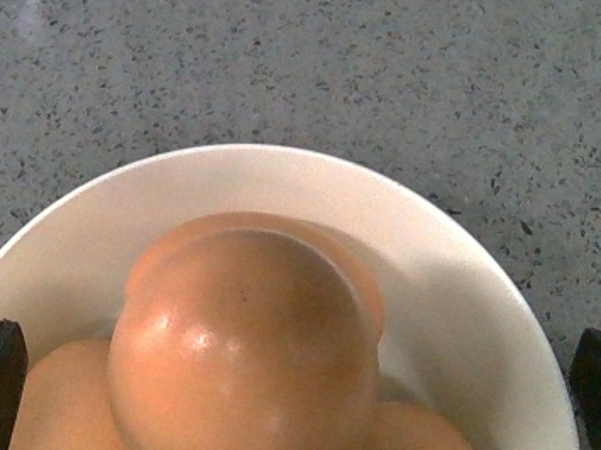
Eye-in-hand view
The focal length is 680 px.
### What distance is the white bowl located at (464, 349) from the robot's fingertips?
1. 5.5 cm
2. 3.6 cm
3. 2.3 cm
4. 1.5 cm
1.

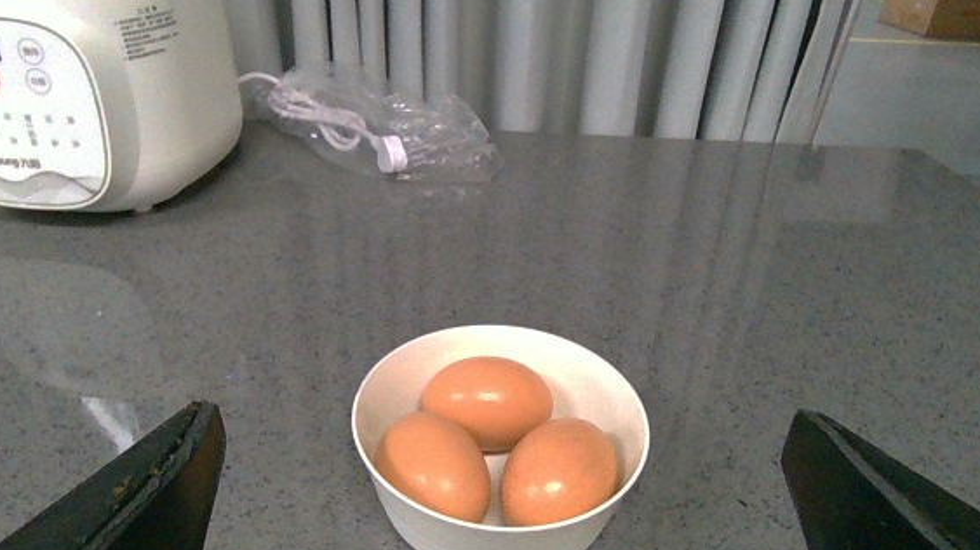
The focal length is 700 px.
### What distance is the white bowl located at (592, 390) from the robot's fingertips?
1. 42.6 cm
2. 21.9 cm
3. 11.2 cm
2.

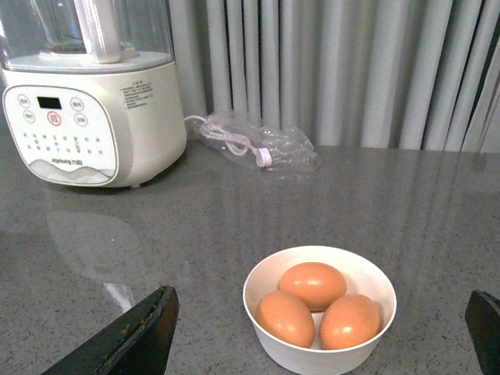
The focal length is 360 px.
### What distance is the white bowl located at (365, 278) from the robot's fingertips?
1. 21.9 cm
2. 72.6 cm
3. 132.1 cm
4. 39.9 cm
1.

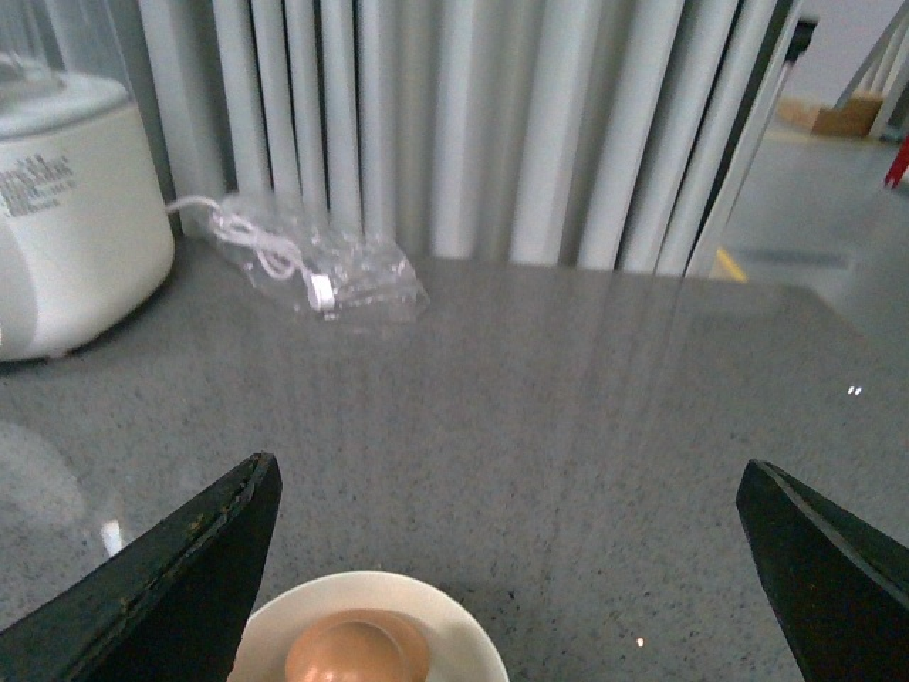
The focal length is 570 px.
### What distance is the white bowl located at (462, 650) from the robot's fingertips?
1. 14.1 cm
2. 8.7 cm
1.

